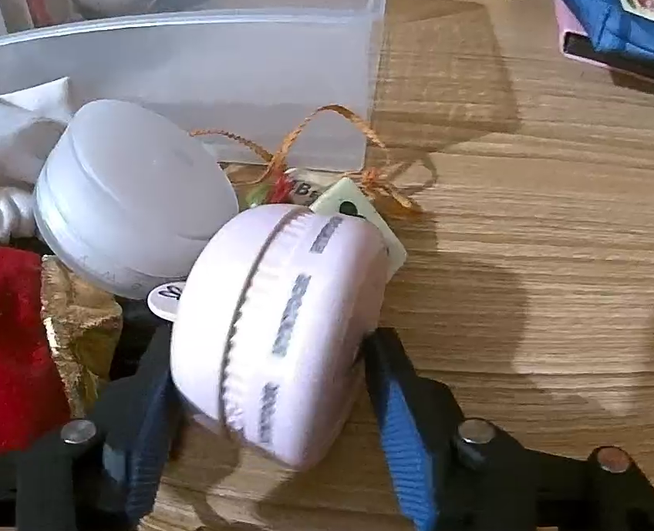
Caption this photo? A robot gripper holds a round pink case above a wood-grain surface, near a clear plastic bin.
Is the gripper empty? No, it has a round, pale pink object between its jaws.
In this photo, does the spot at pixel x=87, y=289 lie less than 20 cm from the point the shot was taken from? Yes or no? Yes.
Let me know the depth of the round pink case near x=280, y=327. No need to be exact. 9 cm.
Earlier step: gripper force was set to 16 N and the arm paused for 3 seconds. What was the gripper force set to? The gripper force was set to 16 N.
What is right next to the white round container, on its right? The pale pink round case is right next to it.
